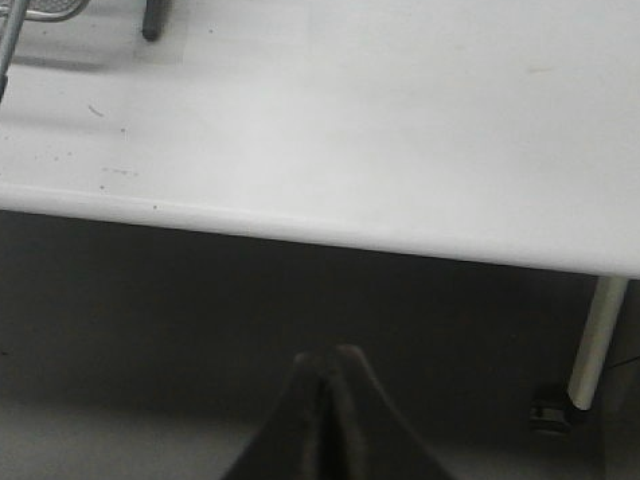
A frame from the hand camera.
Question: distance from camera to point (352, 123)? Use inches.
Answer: I'd estimate 15.6 in.

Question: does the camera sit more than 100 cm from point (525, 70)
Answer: no

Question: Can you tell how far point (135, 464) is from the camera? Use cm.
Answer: Estimated at 101.6 cm.

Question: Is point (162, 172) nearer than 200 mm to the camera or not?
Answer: no

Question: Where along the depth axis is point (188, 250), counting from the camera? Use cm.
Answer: Its depth is about 111.7 cm.

